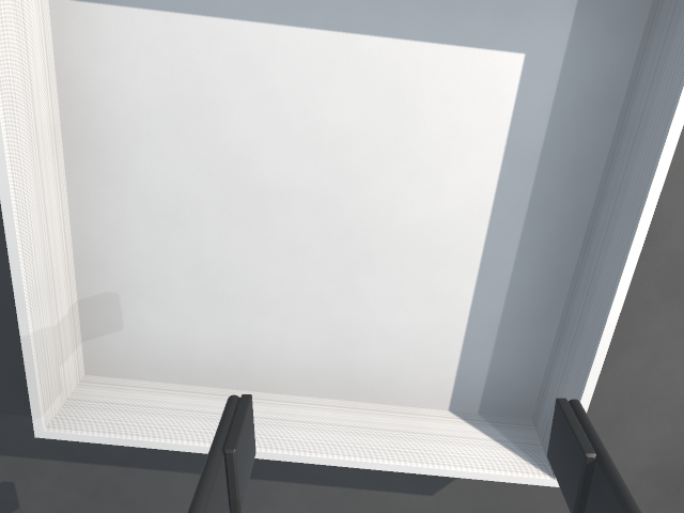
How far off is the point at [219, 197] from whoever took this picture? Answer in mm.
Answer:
Approx. 295 mm
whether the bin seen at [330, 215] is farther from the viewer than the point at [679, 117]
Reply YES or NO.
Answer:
YES
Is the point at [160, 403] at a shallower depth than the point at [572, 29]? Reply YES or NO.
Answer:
NO
